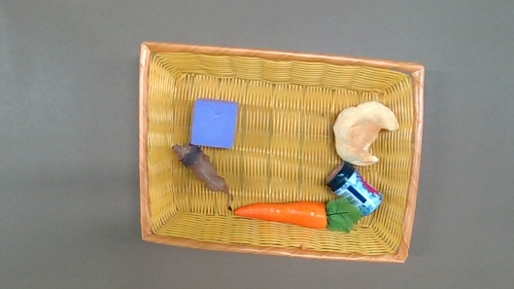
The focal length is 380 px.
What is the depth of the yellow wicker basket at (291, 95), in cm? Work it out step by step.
Actual size ≈ 39.2 cm
Edge pixels: (140, 143), (419, 163)
Size in pixels = √((419 − 140)² + (163 − 143)²) = 280 px
Distance = focal length × actual size / size in pixels = 380 × 39.2 / 280 = 53.2 cm
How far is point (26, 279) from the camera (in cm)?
62.3
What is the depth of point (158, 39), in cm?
57.3
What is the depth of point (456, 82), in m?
0.572
